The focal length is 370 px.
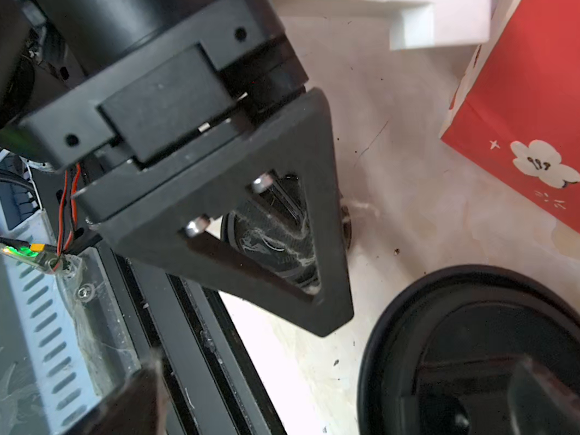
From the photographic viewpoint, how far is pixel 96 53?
0.107 m

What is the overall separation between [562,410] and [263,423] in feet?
0.670

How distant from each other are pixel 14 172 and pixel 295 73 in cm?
34.4

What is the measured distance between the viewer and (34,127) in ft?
0.297

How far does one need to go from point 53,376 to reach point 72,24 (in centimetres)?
25.9

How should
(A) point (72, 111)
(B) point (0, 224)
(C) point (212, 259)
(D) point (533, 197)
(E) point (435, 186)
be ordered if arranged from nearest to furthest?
(A) point (72, 111), (C) point (212, 259), (D) point (533, 197), (E) point (435, 186), (B) point (0, 224)

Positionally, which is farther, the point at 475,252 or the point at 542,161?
the point at 475,252

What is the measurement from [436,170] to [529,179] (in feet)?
0.204

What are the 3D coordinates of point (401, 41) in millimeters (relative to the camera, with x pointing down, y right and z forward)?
(-60, 41, 124)

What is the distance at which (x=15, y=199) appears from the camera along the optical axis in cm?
34.5

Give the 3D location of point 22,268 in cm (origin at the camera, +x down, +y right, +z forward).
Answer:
(3.5, -20.6, 32.1)

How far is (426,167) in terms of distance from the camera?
0.256m

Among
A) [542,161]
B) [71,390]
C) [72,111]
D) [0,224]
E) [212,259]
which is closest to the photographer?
[72,111]

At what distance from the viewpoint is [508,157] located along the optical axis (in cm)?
20.4

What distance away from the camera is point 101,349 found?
0.931ft

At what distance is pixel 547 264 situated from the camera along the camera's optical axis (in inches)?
8.71

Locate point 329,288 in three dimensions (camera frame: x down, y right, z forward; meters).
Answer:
(0.022, 0.014, 0.128)

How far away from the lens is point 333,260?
0.400ft

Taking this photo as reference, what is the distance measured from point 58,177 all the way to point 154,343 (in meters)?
0.153

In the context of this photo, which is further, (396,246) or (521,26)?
(396,246)

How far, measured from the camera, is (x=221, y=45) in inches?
3.38

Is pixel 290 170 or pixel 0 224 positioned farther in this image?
pixel 0 224
